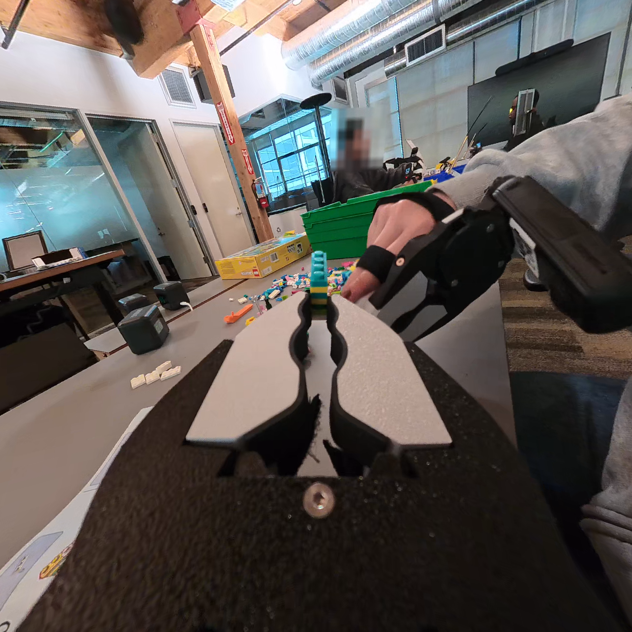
- Along the viewing direction, how far away is the grey table at (x=205, y=342) (metres)? Roughly is fine. Tell me briefly.
- Roughly 0.4 meters from the viewpoint.
- Guess how far the yellow box at (x=263, y=256) is from the lens. (Unit: metres) Roughly is fine. Answer in a sentence.
- The depth is 0.7 meters.
- I need the actual distance from the yellow box at (x=263, y=256) to the grey table at (x=205, y=342), not the on-screen one. (Unit: metres) Roughly is fine. Tell me briefly.
- Close to 0.4 meters.
- does the surface at (x=570, y=346) sit further than 0.6 meters away from the lens
Reply YES or NO.
- YES
